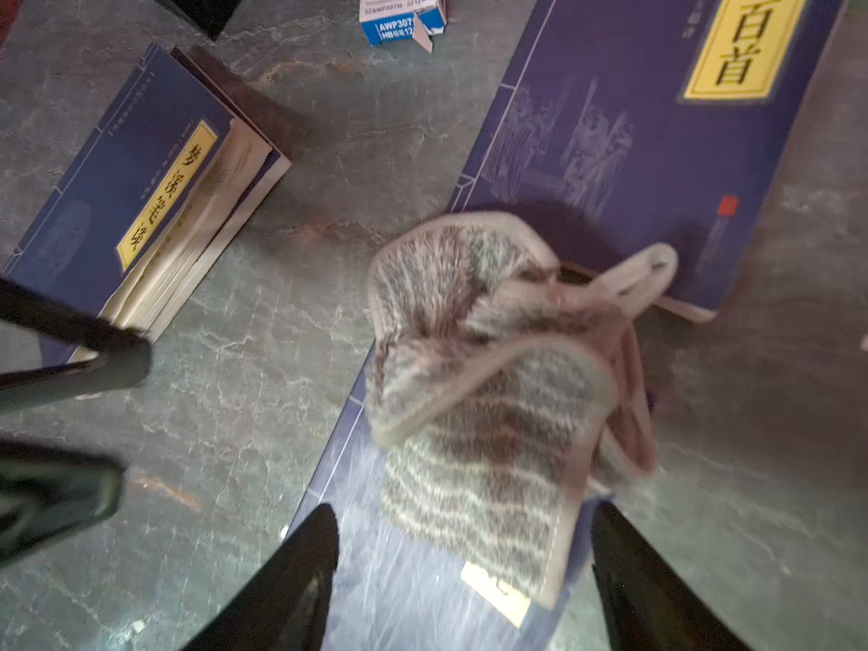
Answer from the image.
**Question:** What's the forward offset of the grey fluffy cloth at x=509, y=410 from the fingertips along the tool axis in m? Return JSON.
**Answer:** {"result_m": 0.045}

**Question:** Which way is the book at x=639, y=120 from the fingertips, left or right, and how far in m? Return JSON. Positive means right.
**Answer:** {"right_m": 0.080}

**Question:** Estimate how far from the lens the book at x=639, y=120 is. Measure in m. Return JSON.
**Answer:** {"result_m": 0.166}

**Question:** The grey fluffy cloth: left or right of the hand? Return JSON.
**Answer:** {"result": "right"}

